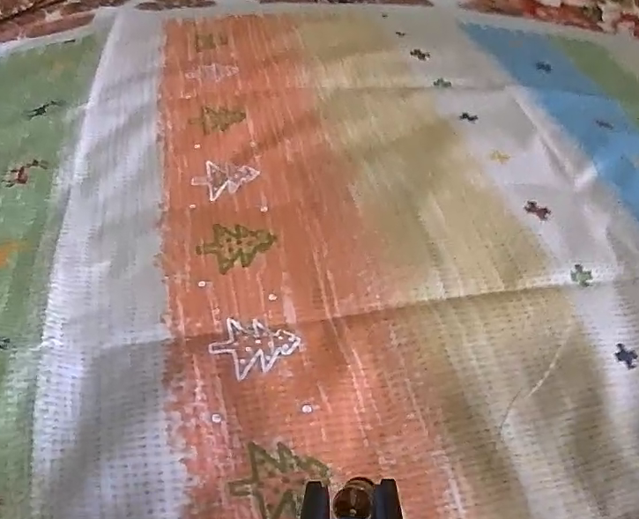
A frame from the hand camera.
The distance from the camera to the point at 182,56 comes out to 45.8 cm.
The striped cloth @ 411,210 and the point at 250,281 are 10.9 cm apart.
Measured from the camera, the striped cloth @ 411,210 is 32.4 cm away.
The point at 204,164 and the point at 621,82 are 48.3 cm apart.
Looking at the point at 621,82 and the point at 40,403, the camera sits closer to the point at 40,403.
Of the point at 204,164 and the point at 208,57, the one sitting further away is the point at 208,57.
A string stretched from the point at 182,56 to the point at 208,57 would measure 2.4 cm.
Of the point at 250,281 and the point at 362,410, the one nearer the lens is the point at 362,410.
